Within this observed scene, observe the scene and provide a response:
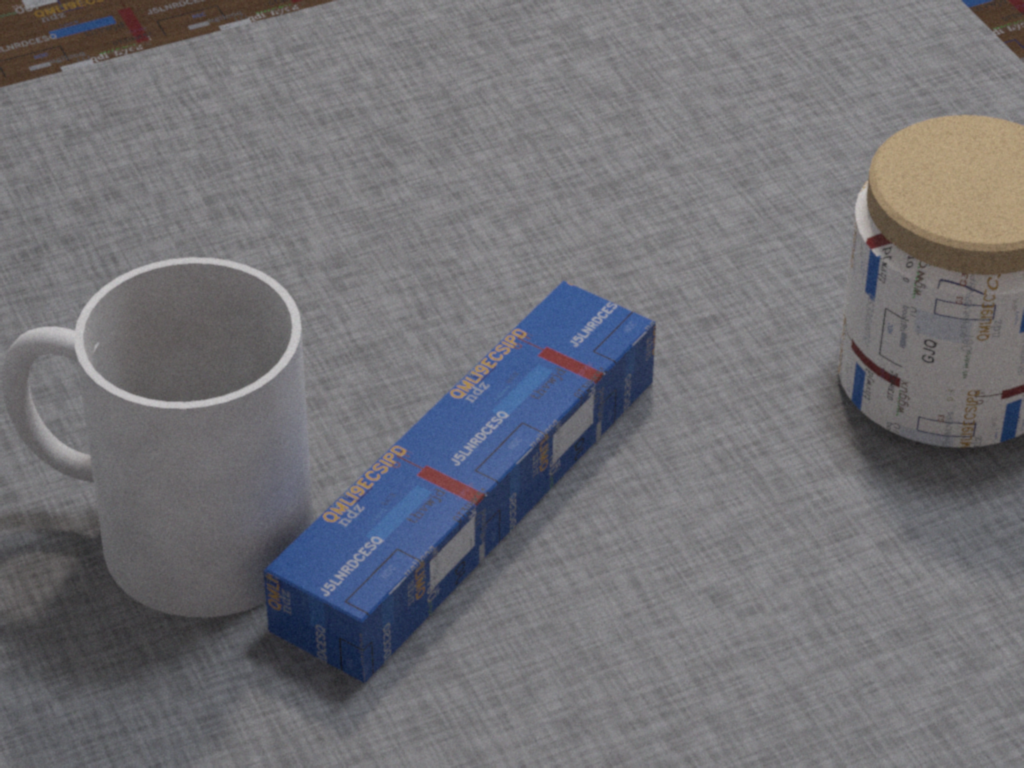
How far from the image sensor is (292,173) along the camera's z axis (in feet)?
3.899

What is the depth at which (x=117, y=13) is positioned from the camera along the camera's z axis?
8.525ft

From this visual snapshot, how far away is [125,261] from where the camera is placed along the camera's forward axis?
114.5cm

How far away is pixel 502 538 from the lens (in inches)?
40.42

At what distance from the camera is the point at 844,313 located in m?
1.069

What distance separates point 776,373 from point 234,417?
0.258 m

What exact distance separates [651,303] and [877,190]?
0.140 metres

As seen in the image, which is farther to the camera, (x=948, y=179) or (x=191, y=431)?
(x=948, y=179)

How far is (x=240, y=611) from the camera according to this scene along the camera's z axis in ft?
3.282

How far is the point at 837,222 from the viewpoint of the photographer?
1.166 m

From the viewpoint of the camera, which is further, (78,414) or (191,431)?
(78,414)

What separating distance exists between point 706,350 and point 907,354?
101 mm

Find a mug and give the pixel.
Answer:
(183, 462)

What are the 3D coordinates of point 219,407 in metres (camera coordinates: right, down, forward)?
(-0.100, 0.008, 0.930)

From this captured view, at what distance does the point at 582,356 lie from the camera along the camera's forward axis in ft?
3.454

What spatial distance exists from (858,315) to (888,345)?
0.061 feet

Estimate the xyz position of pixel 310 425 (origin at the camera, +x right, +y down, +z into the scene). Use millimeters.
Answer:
(-79, 16, 1073)

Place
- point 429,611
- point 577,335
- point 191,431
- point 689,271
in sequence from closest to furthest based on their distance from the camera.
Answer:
1. point 191,431
2. point 429,611
3. point 577,335
4. point 689,271
